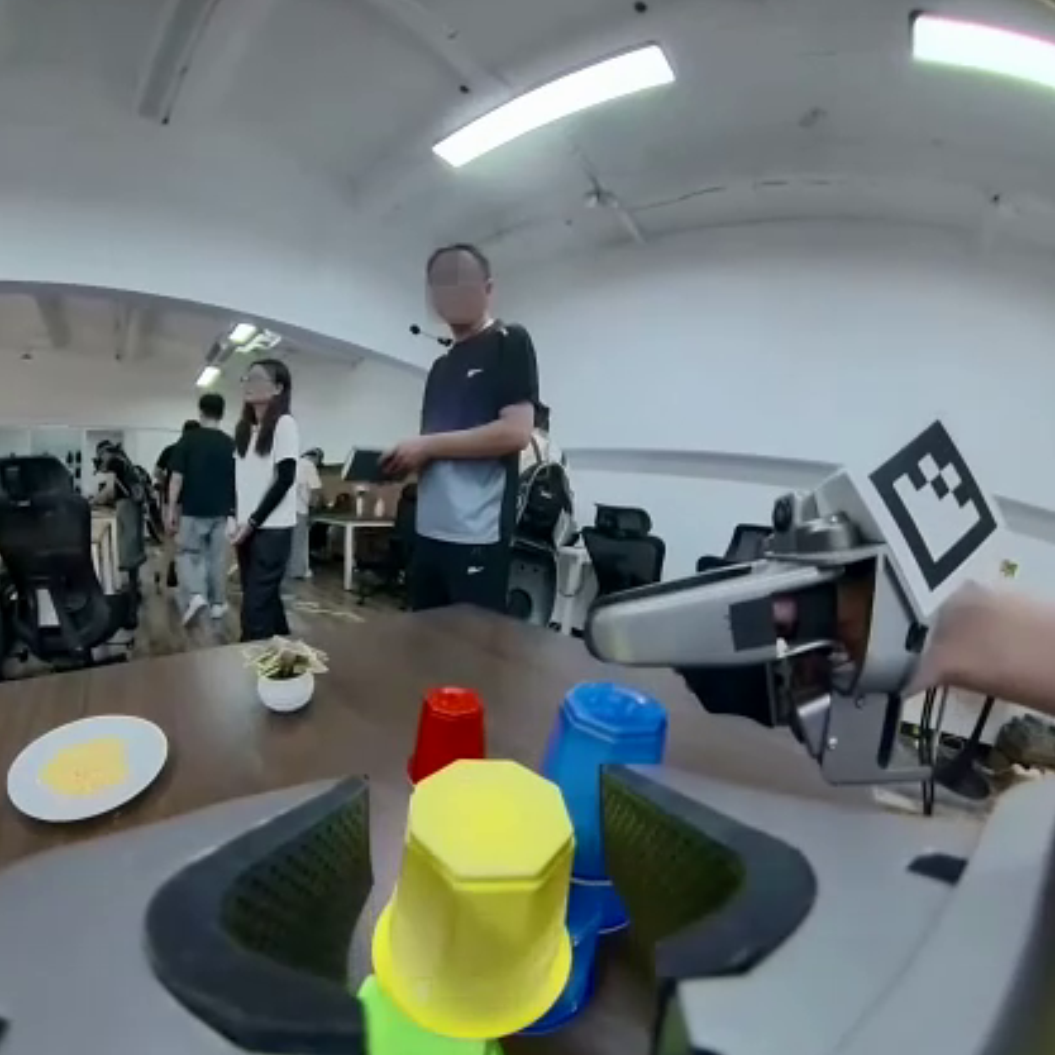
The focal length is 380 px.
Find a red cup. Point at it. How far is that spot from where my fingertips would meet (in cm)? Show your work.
Where the fingertips would meet: at (506, 753), depth ≈ 11.0 cm
Red cup: at (446, 734), depth ≈ 29.0 cm
Ahead = object depth - fingertip depth = 29.0 - 11.0 = 18.0 cm
Right of the fingertips ≈ -3.5 cm
Down from the fingertips ≈ 7.2 cm
Total distance = sqrt(ahead^2 + right^2 + down^2) = sqrt(18.0^2 + (-3.5)^2 + 7.2^2) = 19.7 cm
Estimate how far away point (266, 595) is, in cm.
162.5
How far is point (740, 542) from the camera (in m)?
1.15
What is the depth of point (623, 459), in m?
2.50
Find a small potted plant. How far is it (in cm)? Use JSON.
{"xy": [282, 676], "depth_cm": 38.2}
